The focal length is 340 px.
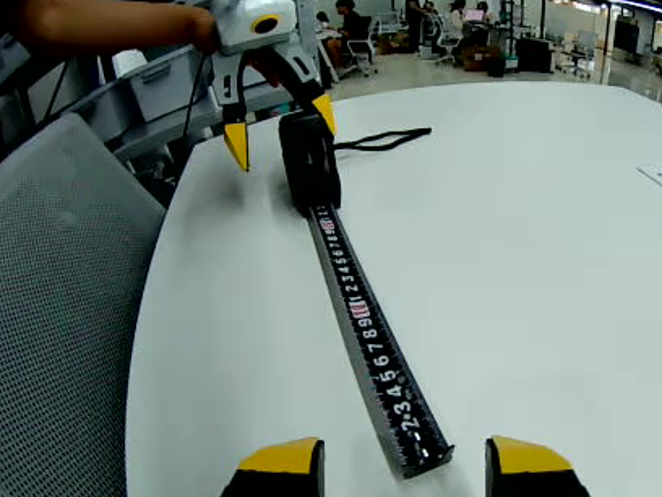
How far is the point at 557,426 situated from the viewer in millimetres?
127

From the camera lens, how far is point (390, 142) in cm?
42.6

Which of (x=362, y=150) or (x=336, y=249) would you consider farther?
(x=362, y=150)

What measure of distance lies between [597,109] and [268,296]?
70.4 centimetres

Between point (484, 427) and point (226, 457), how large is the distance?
0.137 meters

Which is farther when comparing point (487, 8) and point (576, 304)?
point (487, 8)

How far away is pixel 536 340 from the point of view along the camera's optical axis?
0.169 metres

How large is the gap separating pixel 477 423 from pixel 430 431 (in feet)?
0.094

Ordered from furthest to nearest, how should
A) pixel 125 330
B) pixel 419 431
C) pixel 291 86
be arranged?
pixel 291 86 > pixel 125 330 > pixel 419 431

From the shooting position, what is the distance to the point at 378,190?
0.329 m

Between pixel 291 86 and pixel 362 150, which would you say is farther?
pixel 362 150

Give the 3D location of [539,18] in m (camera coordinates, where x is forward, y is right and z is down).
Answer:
(3.991, 3.129, -4.003)

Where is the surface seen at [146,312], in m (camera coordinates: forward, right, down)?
(0.260, -0.160, 0.049)

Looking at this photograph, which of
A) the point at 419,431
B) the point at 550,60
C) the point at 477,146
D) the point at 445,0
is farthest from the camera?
the point at 445,0

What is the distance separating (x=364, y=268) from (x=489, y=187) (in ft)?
0.521

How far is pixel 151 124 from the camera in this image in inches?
44.77

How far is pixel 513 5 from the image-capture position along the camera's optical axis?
363.0 centimetres

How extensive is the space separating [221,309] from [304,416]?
110 mm

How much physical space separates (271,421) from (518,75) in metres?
5.039

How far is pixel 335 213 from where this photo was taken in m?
0.294

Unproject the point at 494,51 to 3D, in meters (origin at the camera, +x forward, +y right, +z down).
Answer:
(3.774, 2.046, -2.800)

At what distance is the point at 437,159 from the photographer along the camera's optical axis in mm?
365

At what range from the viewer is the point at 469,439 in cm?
13.7
